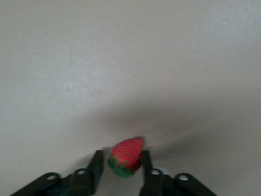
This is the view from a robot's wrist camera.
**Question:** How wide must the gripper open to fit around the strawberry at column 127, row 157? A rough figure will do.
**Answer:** 0.03 metres

